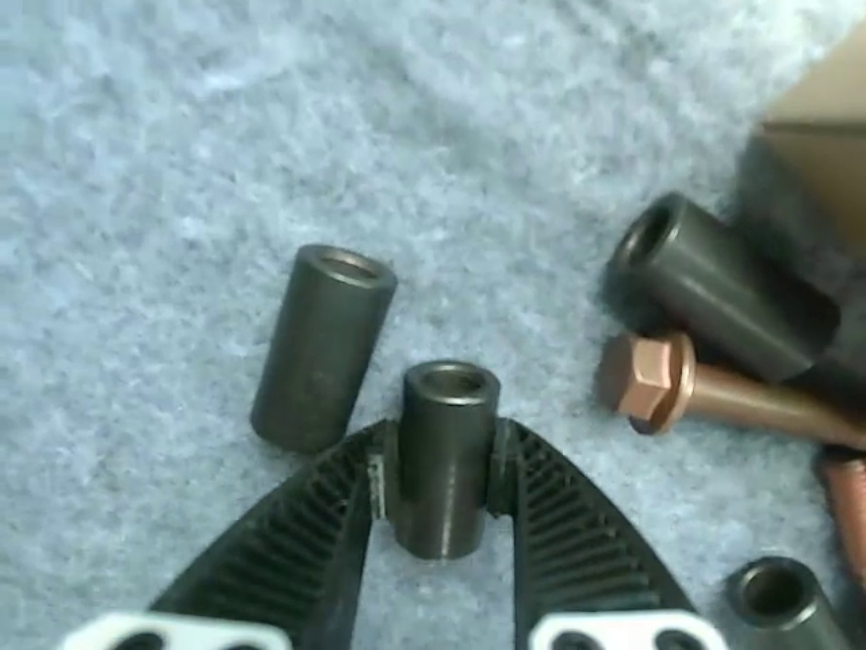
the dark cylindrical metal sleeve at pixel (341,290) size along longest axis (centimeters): 4
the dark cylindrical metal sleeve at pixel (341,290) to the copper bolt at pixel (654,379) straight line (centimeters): 5
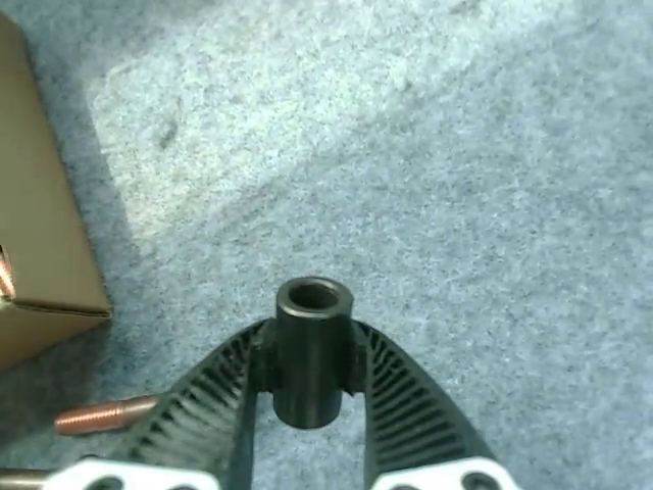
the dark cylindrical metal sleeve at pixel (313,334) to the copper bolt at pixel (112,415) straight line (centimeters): 10
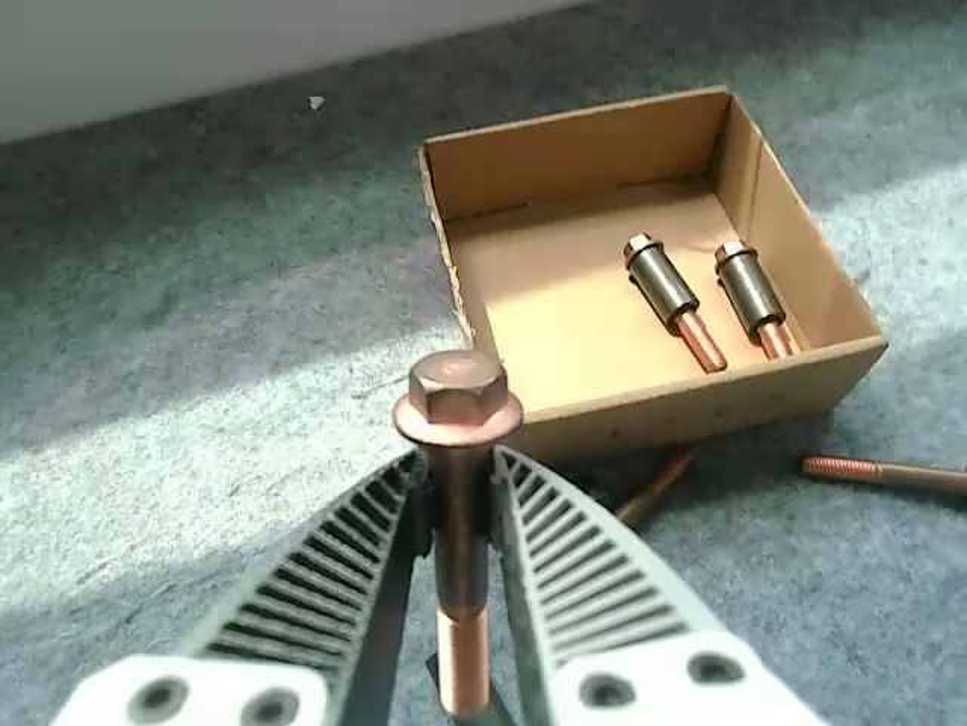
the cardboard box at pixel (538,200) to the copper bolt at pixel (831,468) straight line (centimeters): 19
